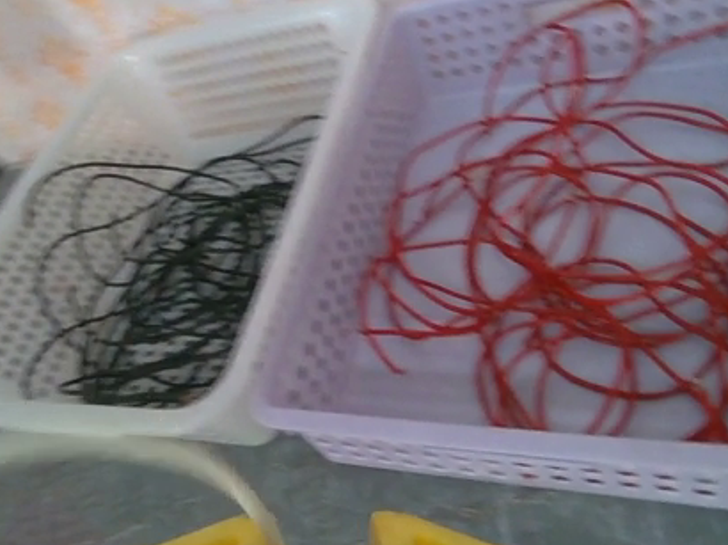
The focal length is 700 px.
Query: Please determine whether the point at (546,490) is closer to the camera than the point at (142,371). (Y/N)
Result: Y
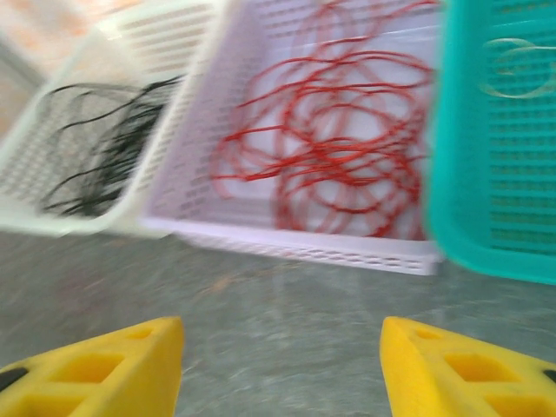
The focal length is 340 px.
Query: Please determine whether the point at (173,281) is closer to the camera than the point at (445,58). (Y/N)
Result: N
